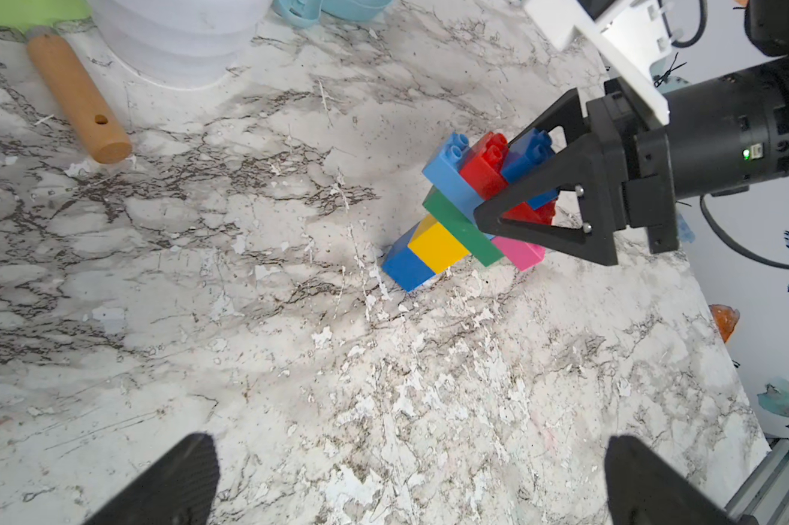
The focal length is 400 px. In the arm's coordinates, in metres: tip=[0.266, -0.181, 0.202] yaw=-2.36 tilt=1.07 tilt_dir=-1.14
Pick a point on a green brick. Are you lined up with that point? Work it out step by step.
Green brick: at (436, 204)
Going straight down, the gripper lands at: (234, 455)
Gap right in the picture ≈ 0.074 m
Gap up in the picture ≈ 0.130 m
Picture right, in the arm's axes = (cos(yaw), sin(yaw)) = (cos(-2.36), sin(-2.36)) = (-0.710, -0.704)
Picture up, in the arm's axes = (-sin(yaw), cos(yaw)) = (0.704, -0.710)
Move = gap right × picture right + gap up × picture up = 0.074 × (-0.710, -0.704) + 0.130 × (0.704, -0.710) = (0.039, -0.144) m
Target = tip + move = (0.266, -0.181) + (0.039, -0.144) = (0.305, -0.325) m
Length of the move = √(0.039² + (-0.144)²) = 0.149 m
Lined up (within 0.02 m)? 0.149 ≥ 0.02, so no
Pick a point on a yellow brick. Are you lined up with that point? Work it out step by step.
Yellow brick: at (436, 246)
Going straight down, the gripper lands at: (234, 455)
Gap right in the picture ≈ 0.095 m
Gap up in the picture ≈ 0.120 m
Picture right, in the arm's axes = (cos(yaw), sin(yaw)) = (cos(-2.36), sin(-2.36)) = (-0.710, -0.704)
Picture up, in the arm's axes = (-sin(yaw), cos(yaw)) = (0.704, -0.710)
Move = gap right × picture right + gap up × picture up = 0.095 × (-0.710, -0.704) + 0.120 × (0.704, -0.710) = (0.017, -0.152) m
Target = tip + move = (0.266, -0.181) + (0.017, -0.152) = (0.283, -0.333) m
Length of the move = √(0.017² + (-0.152)²) = 0.153 m
Lined up (within 0.02 m)? 0.153 ≥ 0.02, so no
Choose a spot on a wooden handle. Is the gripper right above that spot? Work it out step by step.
Wooden handle: at (72, 87)
Going straight down, the gripper lands at: (234, 455)
Gap right in the picture ≈ -0.134 m
Gap up in the picture ≈ 0.182 m
Picture right, in the arm's axes = (cos(yaw), sin(yaw)) = (cos(-2.36), sin(-2.36)) = (-0.710, -0.704)
Picture up, in the arm's axes = (-sin(yaw), cos(yaw)) = (0.704, -0.710)
Move = gap right × picture right + gap up × picture up = -0.134 × (-0.710, -0.704) + 0.182 × (0.704, -0.710) = (0.223, -0.035) m
Target = tip + move = (0.266, -0.181) + (0.223, -0.035) = (0.489, -0.216) m
Length of the move = √(0.223² + (-0.035)²) = 0.226 m
Lined up (within 0.02 m)? 0.226 ≥ 0.02, so no
